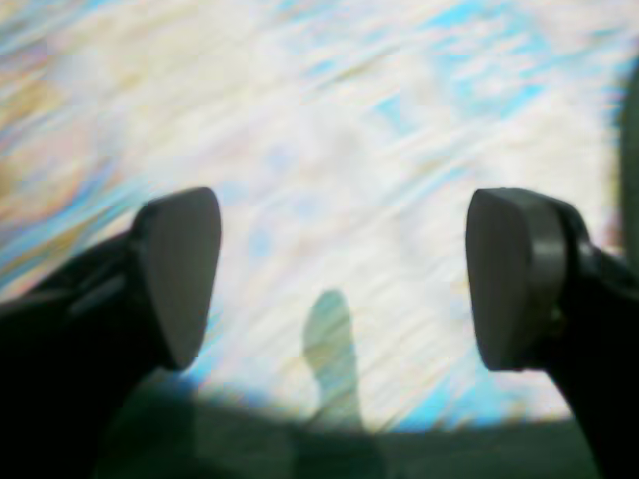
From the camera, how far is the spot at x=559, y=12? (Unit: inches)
12.3

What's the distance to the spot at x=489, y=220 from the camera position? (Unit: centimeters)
8.8

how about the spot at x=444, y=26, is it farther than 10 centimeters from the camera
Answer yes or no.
yes

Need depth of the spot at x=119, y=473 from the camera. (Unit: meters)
0.189

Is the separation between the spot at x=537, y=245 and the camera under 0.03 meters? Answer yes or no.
no

